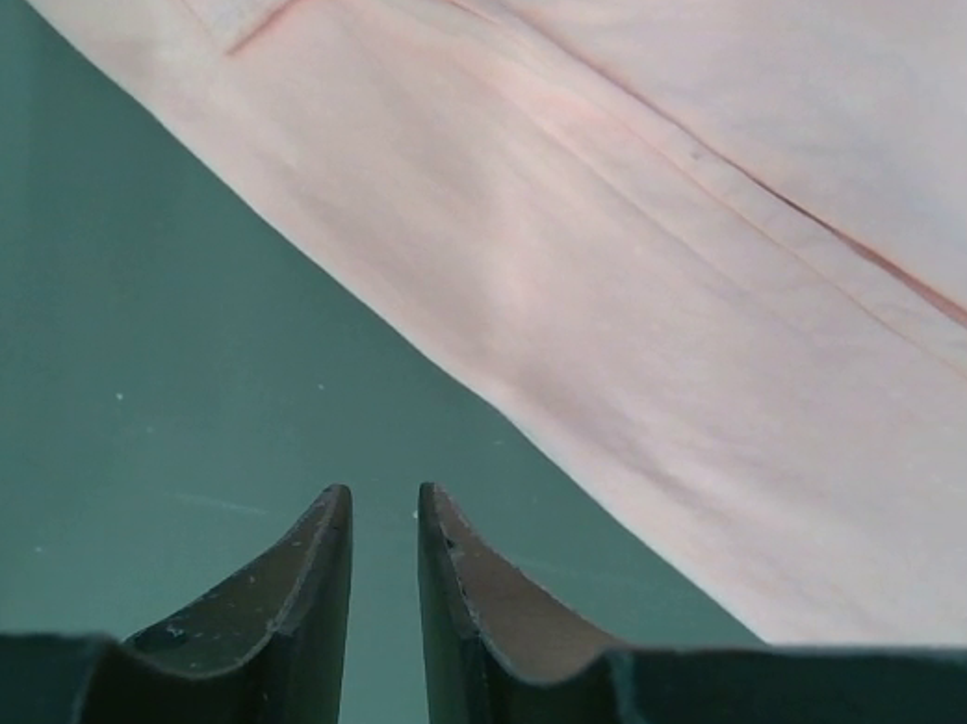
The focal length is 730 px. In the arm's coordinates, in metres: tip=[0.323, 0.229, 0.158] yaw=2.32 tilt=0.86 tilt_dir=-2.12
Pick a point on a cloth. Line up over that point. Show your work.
Cloth: pixel (758, 372)
Spot straight below the gripper: (493, 430)
Error right in the image ≈ 0.094 m
Error up in the image ≈ 0.025 m
Image right, in the arm's axes = (cos(yaw), sin(yaw)) = (cos(2.32), sin(2.32)) = (-0.681, 0.732)
Image up, in the arm's axes = (-sin(yaw), cos(yaw)) = (-0.732, -0.681)
Move = error right * image right + error up * image up = 0.094 * (-0.681, 0.732) + 0.025 * (-0.732, -0.681) = (-0.082, 0.052) m
New position = tip + move = (0.323, 0.229) + (-0.082, 0.052) = (0.241, 0.281) m
Distance to move = sqrt((-0.082)^2 + 0.052^2) = 0.097 m
Lined up before moving (within 0.02 m)? 0.097 >= 0.02, so no
